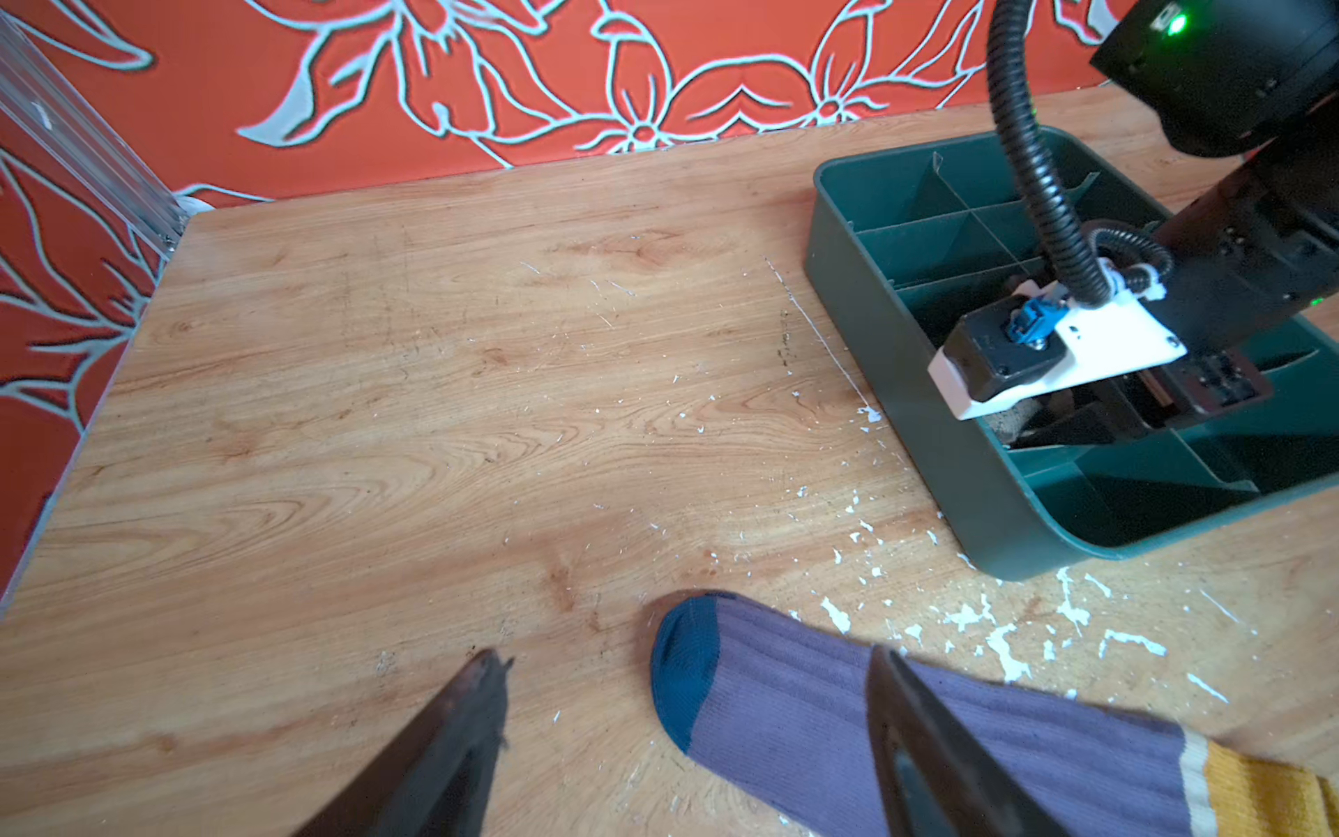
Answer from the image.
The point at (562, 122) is 2.4 centimetres above the work surface.
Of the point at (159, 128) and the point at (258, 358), the point at (258, 358) is lower.
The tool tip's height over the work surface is 19.0 centimetres.
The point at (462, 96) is 5.9 centimetres above the work surface.
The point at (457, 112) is 4.6 centimetres above the work surface.
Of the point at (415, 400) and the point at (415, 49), the point at (415, 400) is lower.
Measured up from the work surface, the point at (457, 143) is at 1.7 centimetres.
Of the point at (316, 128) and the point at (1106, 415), the point at (1106, 415) is higher.
